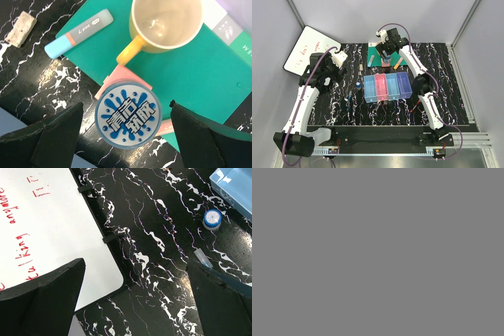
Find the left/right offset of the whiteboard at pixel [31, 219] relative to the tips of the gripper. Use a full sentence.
The side offset from the fingertips to the whiteboard at pixel [31, 219] works out to 23.6 centimetres left.
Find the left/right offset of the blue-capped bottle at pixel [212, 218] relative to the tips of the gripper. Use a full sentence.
The side offset from the fingertips to the blue-capped bottle at pixel [212, 218] works out to 12.4 centimetres right.
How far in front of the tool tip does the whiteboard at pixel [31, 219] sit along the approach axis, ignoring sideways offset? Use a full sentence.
Along where the gripper points, the separation between its tips and the whiteboard at pixel [31, 219] is 20.8 centimetres.
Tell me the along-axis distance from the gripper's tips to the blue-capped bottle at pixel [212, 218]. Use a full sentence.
The fingertips would come level with the blue-capped bottle at pixel [212, 218] after a forward move of 14.0 centimetres.
